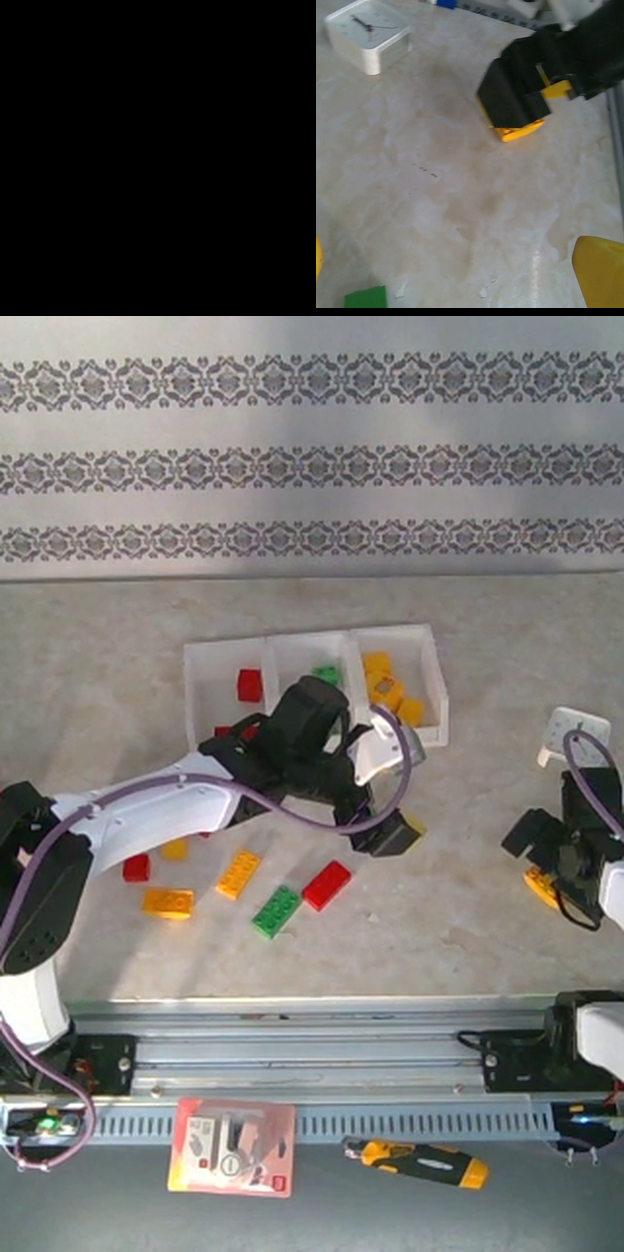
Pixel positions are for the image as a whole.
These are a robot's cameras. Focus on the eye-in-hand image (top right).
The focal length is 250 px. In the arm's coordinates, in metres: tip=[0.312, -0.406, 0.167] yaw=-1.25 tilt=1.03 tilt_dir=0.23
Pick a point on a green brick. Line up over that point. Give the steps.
Green brick: pixel (367, 298)
Going straight down, the gripper lands at: (419, 287)
Error right in the picture ≈ -0.040 m
Error up in the picture ≈ -0.011 m
Picture right, in the arm's axes = (cos(yaw), sin(yaw)) = (cos(-1.25), sin(-1.25)) = (0.315, -0.949)
Picture up, in the arm's axes = (-sin(yaw), cos(yaw)) = (0.949, 0.315)
Move = error right · picture right + error up · picture up = -0.040 · (0.315, -0.949) + (-0.011) · (0.949, 0.315) = (-0.023, 0.034) m
Goal = tip + move = (0.312, -0.406) + (-0.023, 0.034) = (0.289, -0.372) m
Distance to move = √((-0.023)² + 0.034²) = 0.041 m
Already lined up (within 0.02 m)? 0.041 ≥ 0.02, so no
